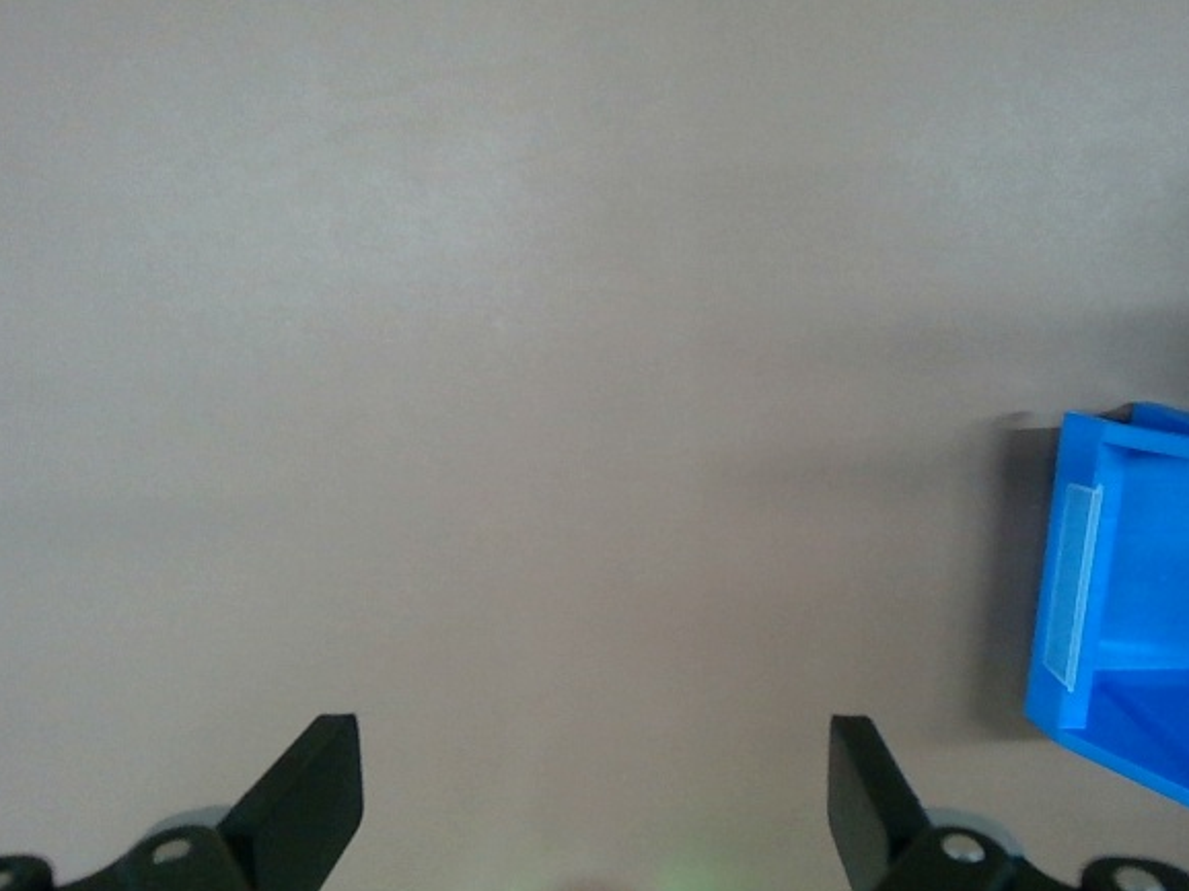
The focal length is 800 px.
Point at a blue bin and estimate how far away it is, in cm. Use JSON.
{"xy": [1163, 675], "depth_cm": 64.2}
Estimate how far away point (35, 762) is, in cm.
68.2
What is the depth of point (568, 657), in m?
0.646
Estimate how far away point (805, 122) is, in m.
0.542
